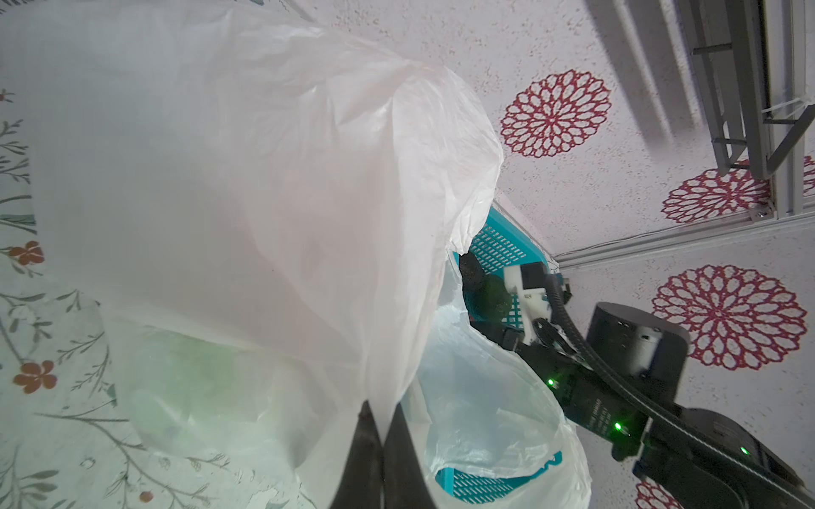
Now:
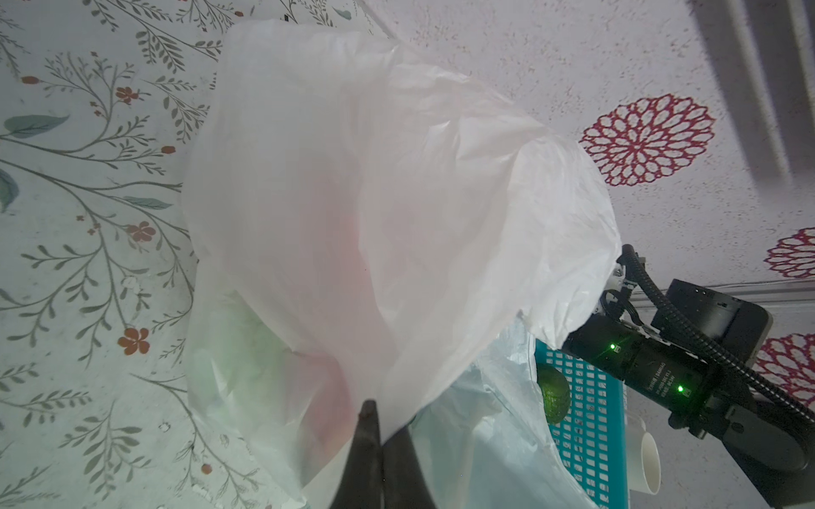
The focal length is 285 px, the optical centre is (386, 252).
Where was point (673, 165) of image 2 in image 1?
[583, 134]
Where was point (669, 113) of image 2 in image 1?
[574, 87]
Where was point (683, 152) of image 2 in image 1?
[589, 121]
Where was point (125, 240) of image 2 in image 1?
[8, 265]
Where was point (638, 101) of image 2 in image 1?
[547, 77]
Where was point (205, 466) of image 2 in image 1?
[144, 494]
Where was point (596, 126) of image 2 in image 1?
[516, 103]
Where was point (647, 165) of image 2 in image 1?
[563, 136]
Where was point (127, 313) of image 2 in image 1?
[22, 347]
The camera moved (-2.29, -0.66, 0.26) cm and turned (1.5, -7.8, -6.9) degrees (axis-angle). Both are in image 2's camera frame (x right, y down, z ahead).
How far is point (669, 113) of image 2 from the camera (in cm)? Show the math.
Same point in image 1: (574, 87)
Lens distortion: small, but non-square pixels can throw off triangulation
Estimated depth ≈ 41.6 cm
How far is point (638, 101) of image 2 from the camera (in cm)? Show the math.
Same point in image 1: (547, 77)
Lens distortion: small, but non-square pixels can throw off triangulation
Estimated depth ≈ 41.4 cm
